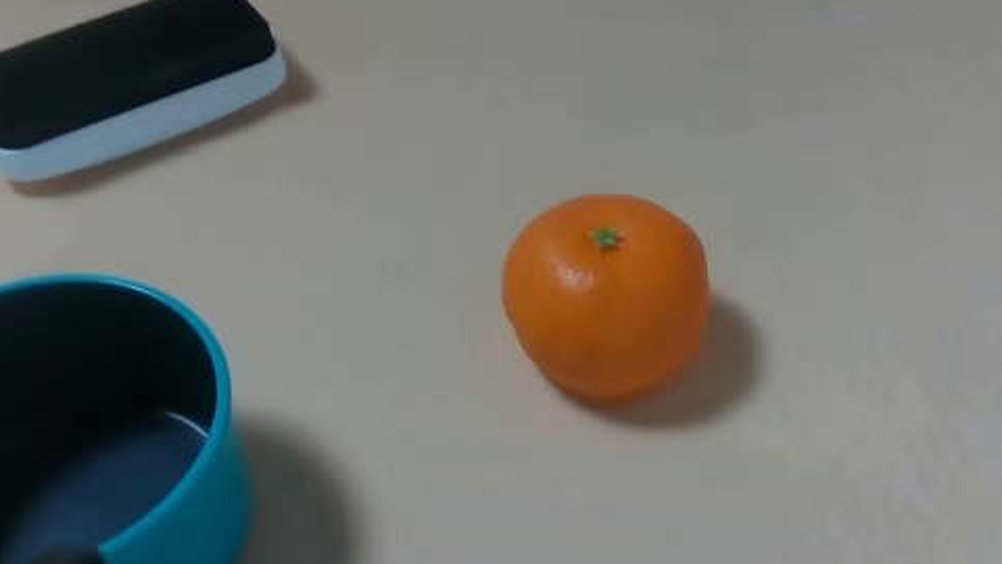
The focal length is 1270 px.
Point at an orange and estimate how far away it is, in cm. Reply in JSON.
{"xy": [608, 295], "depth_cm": 43.3}
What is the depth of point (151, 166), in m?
0.552
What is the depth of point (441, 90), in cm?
58.8
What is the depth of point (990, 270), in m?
0.513
